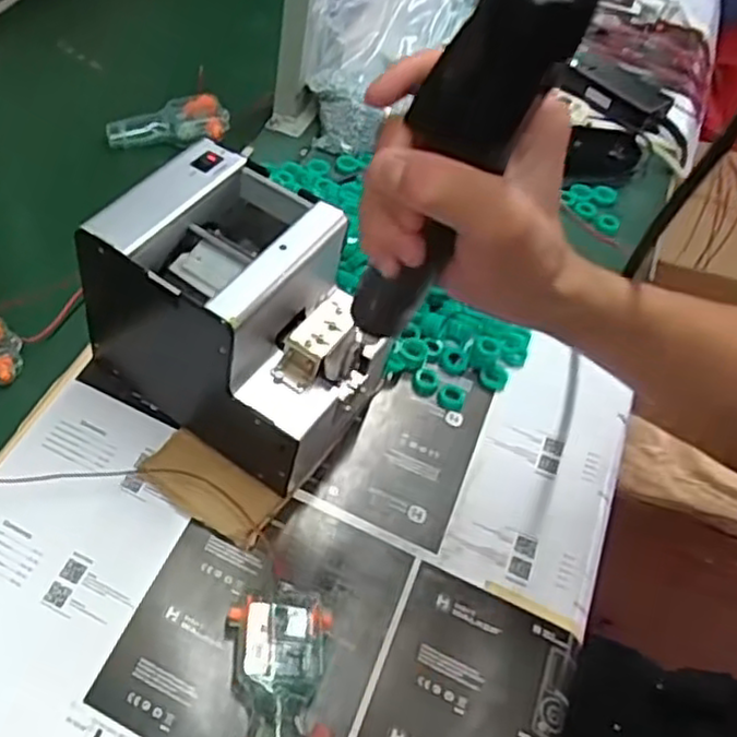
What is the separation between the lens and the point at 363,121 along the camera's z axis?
74.9cm

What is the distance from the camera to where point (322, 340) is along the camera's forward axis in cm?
47.4

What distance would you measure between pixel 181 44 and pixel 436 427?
0.737m

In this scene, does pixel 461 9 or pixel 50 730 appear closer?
pixel 50 730

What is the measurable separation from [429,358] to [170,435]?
220 millimetres

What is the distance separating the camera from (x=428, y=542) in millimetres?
529

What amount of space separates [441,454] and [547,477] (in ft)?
0.258

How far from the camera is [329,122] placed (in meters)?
0.762

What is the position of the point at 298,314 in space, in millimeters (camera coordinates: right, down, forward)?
(-53, -37, 514)

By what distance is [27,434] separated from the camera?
49.9cm

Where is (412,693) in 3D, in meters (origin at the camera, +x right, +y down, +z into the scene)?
(0.021, 0.197, 0.468)

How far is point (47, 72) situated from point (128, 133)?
0.304m

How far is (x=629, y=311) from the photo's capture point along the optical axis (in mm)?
402

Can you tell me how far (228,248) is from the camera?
1.558 ft

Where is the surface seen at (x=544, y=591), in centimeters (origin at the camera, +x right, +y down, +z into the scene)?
(10.9, 14.8, 53.2)

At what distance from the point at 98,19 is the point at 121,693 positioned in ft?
2.895

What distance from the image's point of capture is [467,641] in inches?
19.53

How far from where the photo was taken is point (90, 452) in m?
0.508

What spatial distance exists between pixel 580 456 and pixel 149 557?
1.064ft
